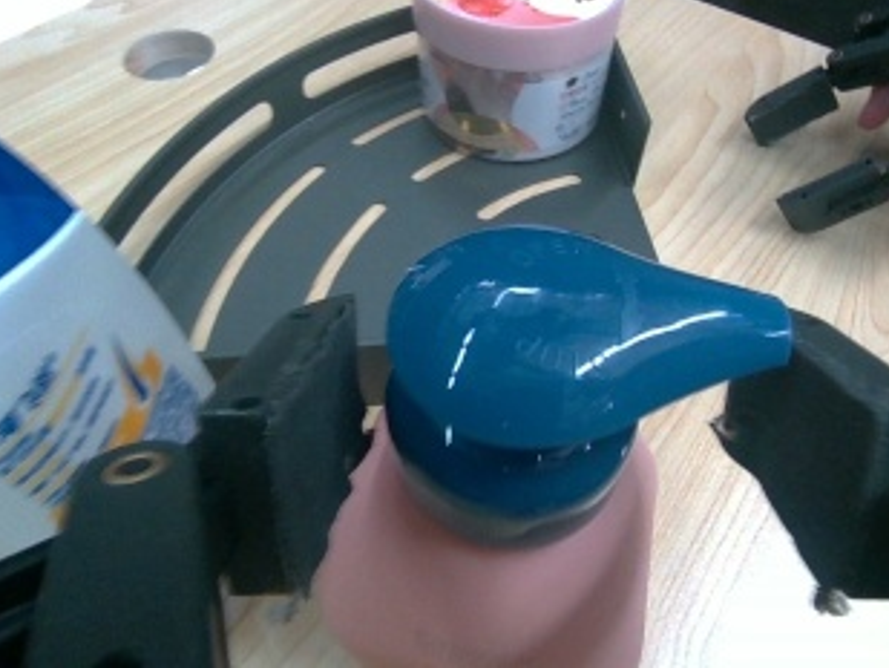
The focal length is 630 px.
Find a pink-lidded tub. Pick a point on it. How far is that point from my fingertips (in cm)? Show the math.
Where the fingertips would meet: at (542, 364), depth ≈ 11.4 cm
Pink-lidded tub: at (516, 33), depth ≈ 25.1 cm
Forward = object depth − fingertip depth = 25.1 − 11.4 = 13.7 cm
Right of the fingertips ≈ 0.1 cm
Down from the fingertips ≈ -12.4 cm
Straight-line distance = √(forward² + right² + down²) = √(13.7² + 0.1² + (-12.4)²) = 18.5 cm
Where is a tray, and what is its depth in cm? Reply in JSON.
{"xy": [309, 217], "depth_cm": 28.3}
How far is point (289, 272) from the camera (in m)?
0.264
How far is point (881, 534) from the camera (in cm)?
7.2
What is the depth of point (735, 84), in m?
0.354
